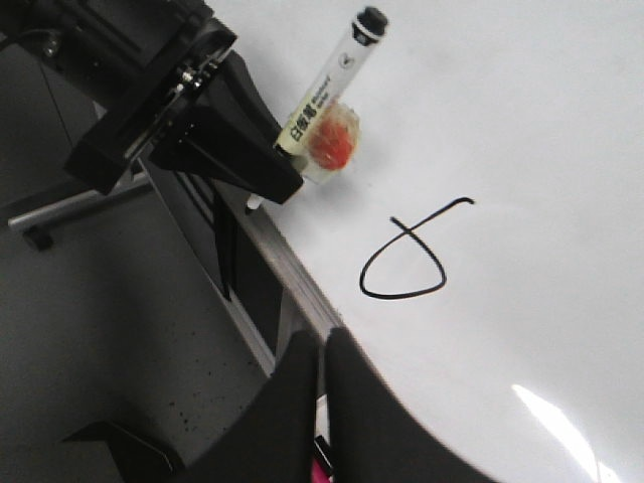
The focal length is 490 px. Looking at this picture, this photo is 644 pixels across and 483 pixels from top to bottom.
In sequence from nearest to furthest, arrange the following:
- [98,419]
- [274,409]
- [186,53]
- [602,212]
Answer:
[274,409]
[186,53]
[602,212]
[98,419]

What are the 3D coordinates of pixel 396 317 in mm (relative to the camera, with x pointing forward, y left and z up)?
(294, -42, -52)

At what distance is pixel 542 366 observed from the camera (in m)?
0.254

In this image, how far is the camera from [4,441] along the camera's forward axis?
1014mm

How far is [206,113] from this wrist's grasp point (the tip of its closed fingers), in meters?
0.149

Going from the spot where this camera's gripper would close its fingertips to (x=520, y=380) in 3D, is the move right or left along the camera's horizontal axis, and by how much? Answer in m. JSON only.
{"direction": "right", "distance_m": 0.100}

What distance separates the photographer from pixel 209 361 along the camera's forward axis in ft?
3.717

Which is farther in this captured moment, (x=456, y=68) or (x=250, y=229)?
(x=250, y=229)

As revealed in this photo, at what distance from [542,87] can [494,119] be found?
2.9cm

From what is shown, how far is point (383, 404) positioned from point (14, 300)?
1344mm

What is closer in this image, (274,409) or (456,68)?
(274,409)

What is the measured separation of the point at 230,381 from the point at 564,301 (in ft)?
3.194

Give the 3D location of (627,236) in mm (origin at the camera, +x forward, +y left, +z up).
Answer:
(245, -148, -3)

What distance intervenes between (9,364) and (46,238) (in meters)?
0.315

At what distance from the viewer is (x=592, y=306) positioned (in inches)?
9.75

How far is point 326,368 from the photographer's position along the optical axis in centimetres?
9.7

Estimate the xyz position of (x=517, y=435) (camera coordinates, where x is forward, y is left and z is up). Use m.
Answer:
(0.255, -0.098, -0.105)

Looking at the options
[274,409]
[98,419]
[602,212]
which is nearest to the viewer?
[274,409]

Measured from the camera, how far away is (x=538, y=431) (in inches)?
9.86

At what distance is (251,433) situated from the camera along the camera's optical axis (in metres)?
0.072

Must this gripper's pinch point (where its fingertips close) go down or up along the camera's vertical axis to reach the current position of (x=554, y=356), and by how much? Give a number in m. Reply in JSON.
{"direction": "down", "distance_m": 0.032}

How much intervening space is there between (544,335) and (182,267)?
1.102m

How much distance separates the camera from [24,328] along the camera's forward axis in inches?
45.31

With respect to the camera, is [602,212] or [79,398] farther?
[79,398]

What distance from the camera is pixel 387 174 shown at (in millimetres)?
310

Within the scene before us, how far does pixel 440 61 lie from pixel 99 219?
1214 millimetres

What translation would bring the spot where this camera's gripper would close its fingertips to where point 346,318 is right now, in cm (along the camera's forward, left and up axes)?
(19.1, -1.2, -2.3)
